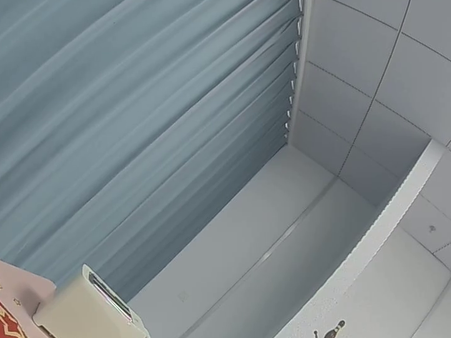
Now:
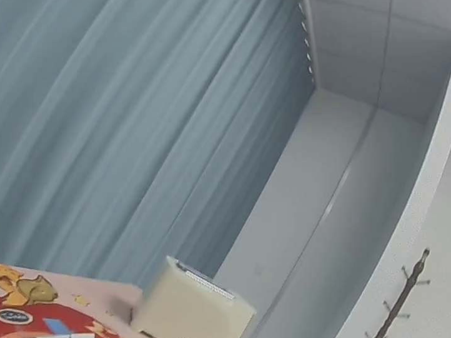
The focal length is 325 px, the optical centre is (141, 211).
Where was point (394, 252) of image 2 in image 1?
[310, 314]
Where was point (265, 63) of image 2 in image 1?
[243, 108]
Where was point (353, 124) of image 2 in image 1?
[311, 186]
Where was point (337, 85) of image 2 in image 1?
[306, 147]
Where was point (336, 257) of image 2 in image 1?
[258, 304]
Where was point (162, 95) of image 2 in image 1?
[134, 111]
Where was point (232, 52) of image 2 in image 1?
[215, 90]
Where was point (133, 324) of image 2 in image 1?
[35, 317]
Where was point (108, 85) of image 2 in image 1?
[86, 87]
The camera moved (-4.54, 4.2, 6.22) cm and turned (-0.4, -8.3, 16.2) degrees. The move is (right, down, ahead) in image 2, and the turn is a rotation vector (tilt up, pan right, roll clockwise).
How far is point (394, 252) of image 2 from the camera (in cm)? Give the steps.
Match in image 1: (310, 314)
Lens distortion: too large to triangulate
Estimated depth ≈ 142.6 cm
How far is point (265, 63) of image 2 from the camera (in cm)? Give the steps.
Match in image 1: (243, 108)
Lens distortion: too large to triangulate
Estimated depth ≈ 205.1 cm
